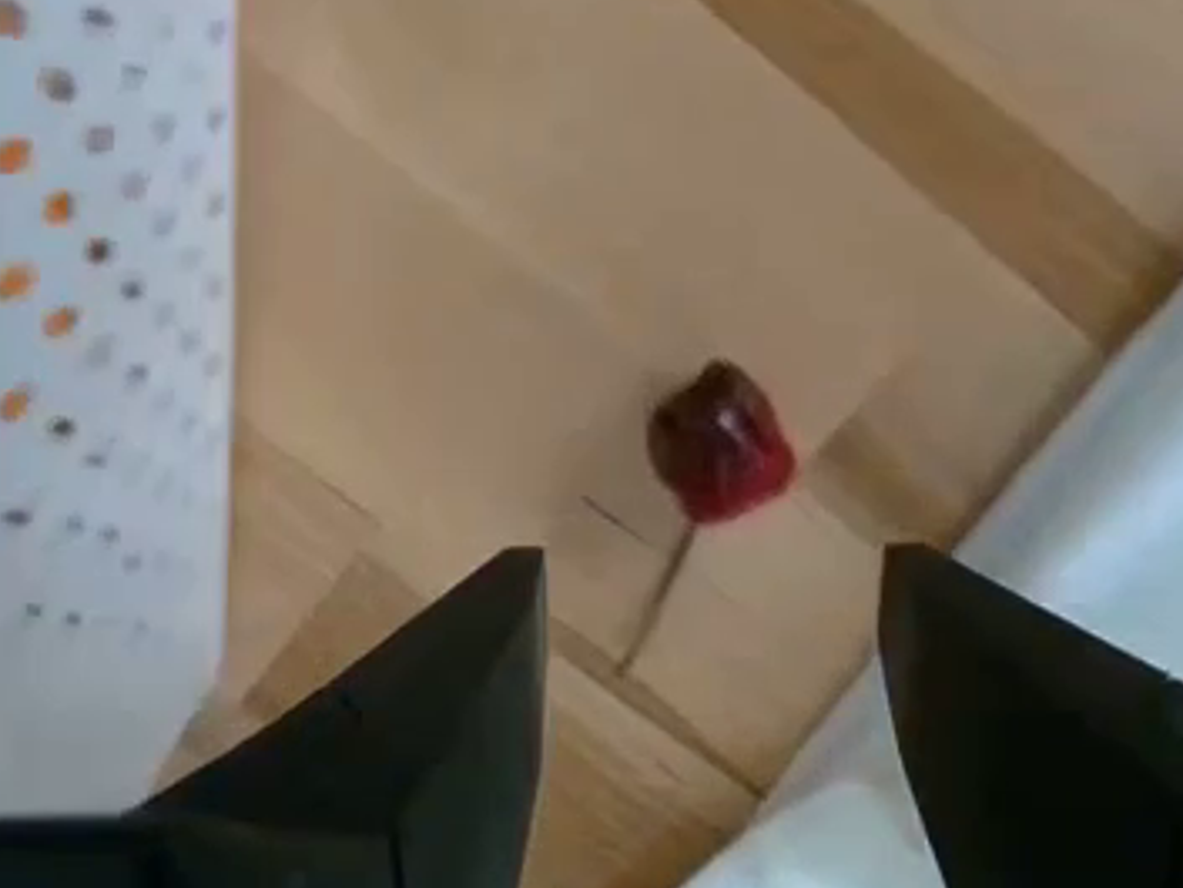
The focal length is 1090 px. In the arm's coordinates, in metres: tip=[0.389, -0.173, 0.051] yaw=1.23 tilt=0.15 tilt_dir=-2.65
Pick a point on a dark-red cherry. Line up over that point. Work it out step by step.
Dark-red cherry: at (718, 447)
Spot straight below the gripper: (735, 469)
Offset right in the picture ≈ -0.002 m
Offset up in the picture ≈ 0.003 m
Picture right, in the arm's axes = (cos(yaw), sin(yaw)) = (cos(1.23), sin(1.23)) = (0.334, 0.942)
Picture up, in the arm's axes = (-sin(yaw), cos(yaw)) = (-0.942, 0.334)
Move = offset right × picture right + offset up × picture up = -0.002 × (0.334, 0.942) + 0.003 × (-0.942, 0.334) = (-0.003, -0.001) m
Goal = tip + move = (0.389, -0.173) + (-0.003, -0.001) = (0.386, -0.174) m
Length of the move = √((-0.003)² + (-0.001)²) = 0.003 m
Lined up before the move (within 0.02 m)? 0.003 < 0.02, so yes
